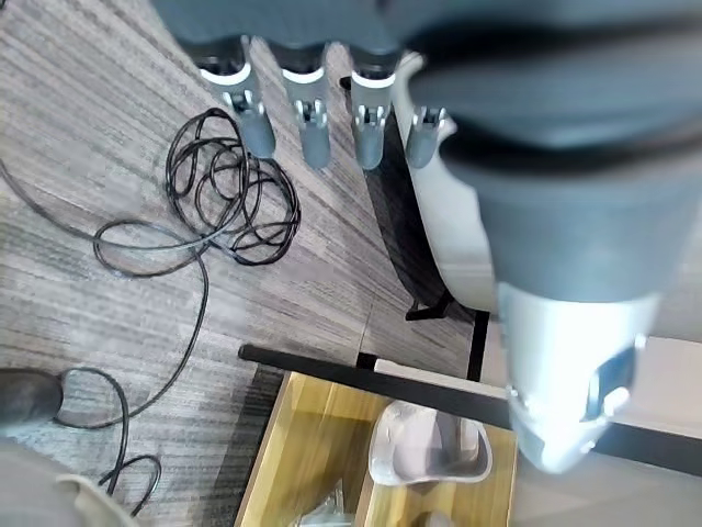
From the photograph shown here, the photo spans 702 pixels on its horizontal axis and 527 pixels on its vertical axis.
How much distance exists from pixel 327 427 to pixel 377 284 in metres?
0.354

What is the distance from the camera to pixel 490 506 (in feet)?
1.543

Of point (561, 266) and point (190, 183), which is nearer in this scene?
point (561, 266)

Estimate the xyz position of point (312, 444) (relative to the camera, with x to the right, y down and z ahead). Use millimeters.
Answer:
(-68, 238, 503)

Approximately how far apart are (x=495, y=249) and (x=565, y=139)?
30 mm

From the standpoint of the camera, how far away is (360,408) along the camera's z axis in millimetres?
579

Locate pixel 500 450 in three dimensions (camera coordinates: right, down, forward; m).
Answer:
(0.204, 0.240, 0.488)

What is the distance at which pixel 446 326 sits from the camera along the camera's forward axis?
1053 mm

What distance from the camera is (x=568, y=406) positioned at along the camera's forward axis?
0.102 m

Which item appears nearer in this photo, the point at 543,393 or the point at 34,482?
the point at 543,393

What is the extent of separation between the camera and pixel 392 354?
0.833m

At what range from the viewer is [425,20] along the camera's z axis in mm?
54

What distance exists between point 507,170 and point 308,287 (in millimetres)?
586

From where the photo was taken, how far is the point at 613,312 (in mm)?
74

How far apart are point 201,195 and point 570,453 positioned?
1.649ft

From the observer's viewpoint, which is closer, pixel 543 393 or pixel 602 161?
pixel 602 161

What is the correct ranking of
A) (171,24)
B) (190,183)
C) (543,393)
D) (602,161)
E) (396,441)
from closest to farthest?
1. (602,161)
2. (171,24)
3. (543,393)
4. (396,441)
5. (190,183)

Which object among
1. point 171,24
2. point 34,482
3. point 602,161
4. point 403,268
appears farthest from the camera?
point 403,268

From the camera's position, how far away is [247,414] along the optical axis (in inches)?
20.93

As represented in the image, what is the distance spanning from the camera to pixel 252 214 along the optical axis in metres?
0.542

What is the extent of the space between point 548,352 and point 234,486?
0.566 meters

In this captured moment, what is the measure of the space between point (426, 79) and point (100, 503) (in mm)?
197

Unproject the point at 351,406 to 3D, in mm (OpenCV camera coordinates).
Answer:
(-11, 205, 564)
